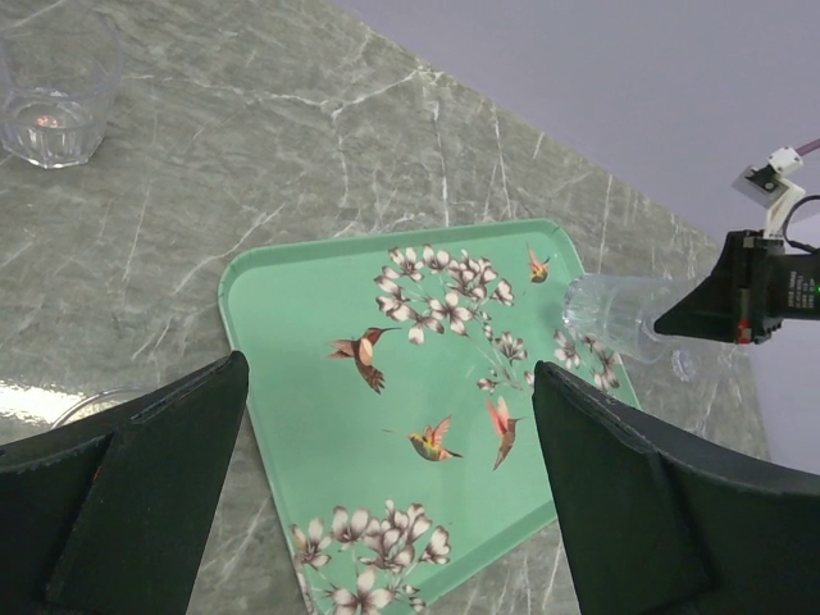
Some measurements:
**What's the approach distance from the fingertips to the mint-green hummingbird-print tray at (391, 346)?**
About 0.184 m along the axis.

